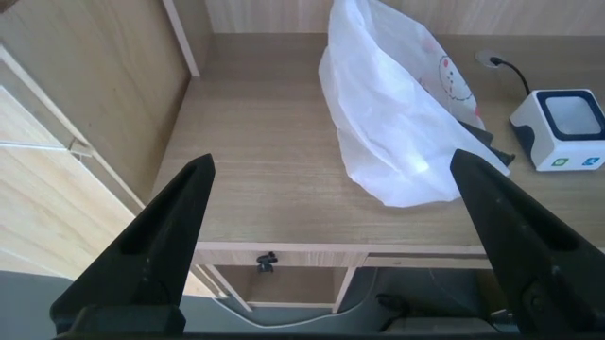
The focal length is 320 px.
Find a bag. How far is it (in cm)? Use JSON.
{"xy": [397, 112], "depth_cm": 39.2}
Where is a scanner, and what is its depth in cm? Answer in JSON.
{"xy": [562, 127], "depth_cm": 43.1}
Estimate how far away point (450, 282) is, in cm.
105.1
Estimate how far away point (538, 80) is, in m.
0.571
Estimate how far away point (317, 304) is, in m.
0.935
